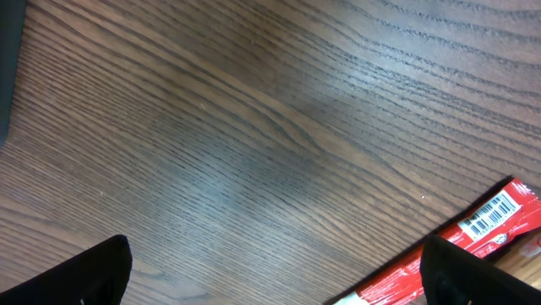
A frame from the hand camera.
* **the red stick packet lateral side vs the fingertips:** Right.
* **the red stick packet forward distance from tips along the gripper's pointing direction:** 6.3 cm.
